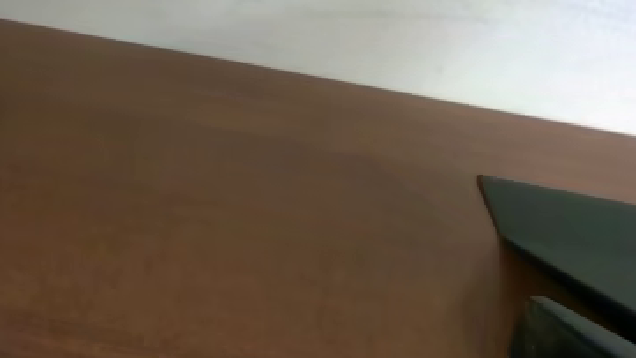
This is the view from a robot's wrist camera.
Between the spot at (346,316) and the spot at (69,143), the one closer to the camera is the spot at (346,316).
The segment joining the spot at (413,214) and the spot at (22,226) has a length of 278 mm.
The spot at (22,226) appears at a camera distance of 341 mm.
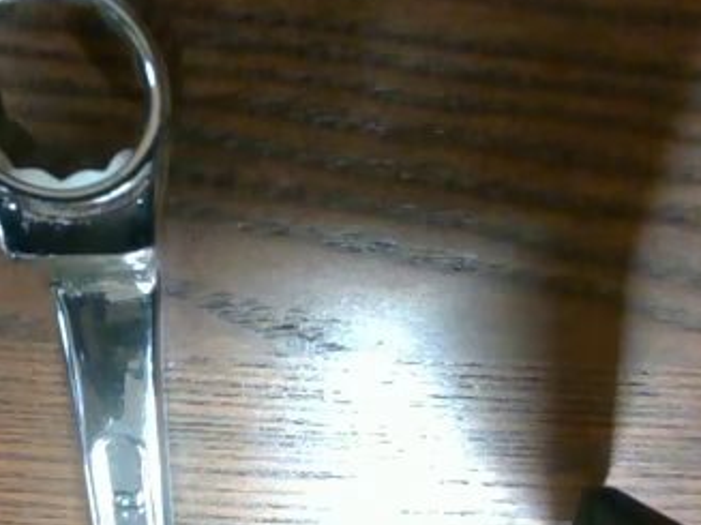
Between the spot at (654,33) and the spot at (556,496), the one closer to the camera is the spot at (654,33).
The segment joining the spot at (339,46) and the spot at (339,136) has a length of 9 mm.
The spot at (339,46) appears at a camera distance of 65 mm.
